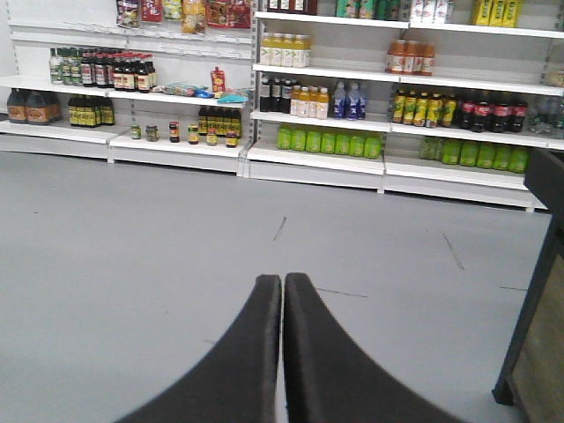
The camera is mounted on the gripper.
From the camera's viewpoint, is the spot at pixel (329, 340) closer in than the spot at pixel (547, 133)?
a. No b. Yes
b. Yes
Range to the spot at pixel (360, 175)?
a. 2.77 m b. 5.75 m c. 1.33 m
a. 2.77 m
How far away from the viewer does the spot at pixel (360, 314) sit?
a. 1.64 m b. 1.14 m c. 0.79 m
a. 1.64 m
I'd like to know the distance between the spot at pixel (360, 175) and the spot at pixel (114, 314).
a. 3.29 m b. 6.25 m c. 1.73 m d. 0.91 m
c. 1.73 m
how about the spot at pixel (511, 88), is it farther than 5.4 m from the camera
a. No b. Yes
a. No
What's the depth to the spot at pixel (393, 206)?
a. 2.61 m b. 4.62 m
a. 2.61 m
